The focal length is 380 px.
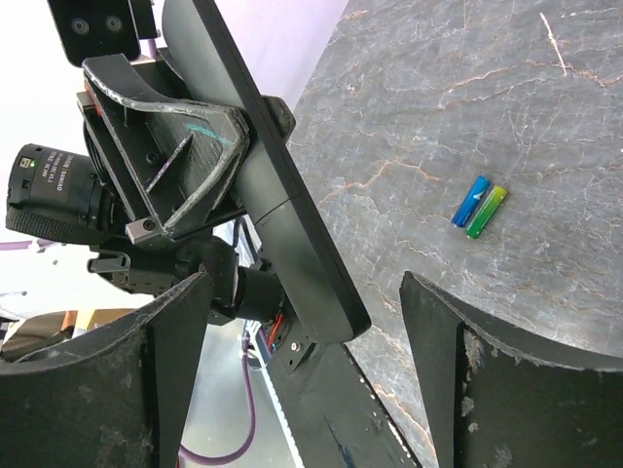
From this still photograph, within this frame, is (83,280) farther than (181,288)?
Yes

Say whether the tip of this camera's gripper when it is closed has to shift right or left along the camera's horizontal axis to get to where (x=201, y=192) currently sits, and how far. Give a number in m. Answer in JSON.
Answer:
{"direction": "left", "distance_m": 0.043}

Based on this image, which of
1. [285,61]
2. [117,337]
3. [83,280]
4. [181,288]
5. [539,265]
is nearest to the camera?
[117,337]

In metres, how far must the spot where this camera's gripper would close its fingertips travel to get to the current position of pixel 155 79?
0.147

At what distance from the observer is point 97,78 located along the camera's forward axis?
18.4cm

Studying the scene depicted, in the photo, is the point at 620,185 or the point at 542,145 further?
the point at 542,145

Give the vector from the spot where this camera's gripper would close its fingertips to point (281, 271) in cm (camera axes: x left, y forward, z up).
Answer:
(0.9, 0.5, 0.3)

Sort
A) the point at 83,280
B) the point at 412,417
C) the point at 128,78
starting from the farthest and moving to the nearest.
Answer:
the point at 83,280
the point at 412,417
the point at 128,78

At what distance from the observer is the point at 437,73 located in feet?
1.242

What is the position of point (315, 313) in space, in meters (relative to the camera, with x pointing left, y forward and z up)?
(-0.002, 0.146, -0.030)

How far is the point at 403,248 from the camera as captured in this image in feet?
1.161

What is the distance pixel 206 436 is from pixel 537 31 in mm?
625

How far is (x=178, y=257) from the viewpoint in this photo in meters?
0.336

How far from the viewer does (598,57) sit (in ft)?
0.845

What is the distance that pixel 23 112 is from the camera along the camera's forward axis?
55.5 cm

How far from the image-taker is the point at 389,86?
17.10 inches

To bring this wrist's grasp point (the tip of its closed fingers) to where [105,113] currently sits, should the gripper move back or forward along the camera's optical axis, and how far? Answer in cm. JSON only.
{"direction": "forward", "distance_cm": 4.2}

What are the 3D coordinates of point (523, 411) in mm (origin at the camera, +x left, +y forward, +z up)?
(-37, 66, -31)

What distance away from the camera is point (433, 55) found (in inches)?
15.33

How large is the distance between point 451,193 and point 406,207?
4.9 centimetres

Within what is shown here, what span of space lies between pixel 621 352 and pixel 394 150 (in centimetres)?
25.9

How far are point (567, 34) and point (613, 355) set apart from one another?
0.227 m

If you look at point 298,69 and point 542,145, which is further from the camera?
point 298,69

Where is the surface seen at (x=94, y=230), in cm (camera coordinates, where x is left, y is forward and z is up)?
(14.9, 26.2, 0.3)

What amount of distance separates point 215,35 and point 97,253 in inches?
9.63

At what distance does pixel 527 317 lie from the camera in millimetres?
250

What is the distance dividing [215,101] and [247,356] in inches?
17.22
